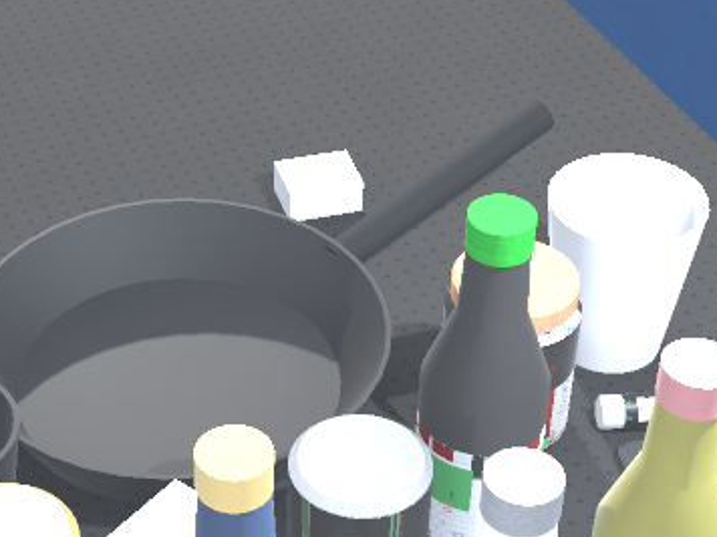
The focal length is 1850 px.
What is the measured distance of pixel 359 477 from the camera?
830 millimetres

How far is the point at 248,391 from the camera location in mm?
1046

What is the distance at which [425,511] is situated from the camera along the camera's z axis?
0.84 m

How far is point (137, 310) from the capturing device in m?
1.10

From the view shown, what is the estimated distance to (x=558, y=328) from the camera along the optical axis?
0.97m

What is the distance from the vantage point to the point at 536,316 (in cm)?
95.3

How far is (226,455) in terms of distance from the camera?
0.68 m
